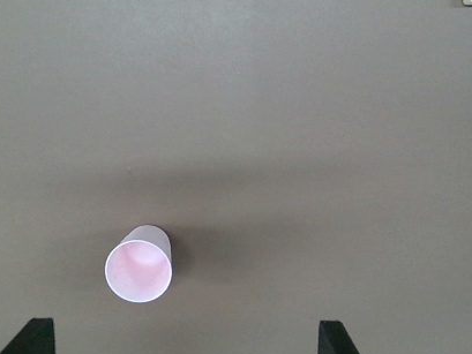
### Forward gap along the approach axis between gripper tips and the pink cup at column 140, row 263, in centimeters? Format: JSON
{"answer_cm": 40.6}

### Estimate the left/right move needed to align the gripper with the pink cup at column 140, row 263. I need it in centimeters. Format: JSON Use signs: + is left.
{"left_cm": 9.0}

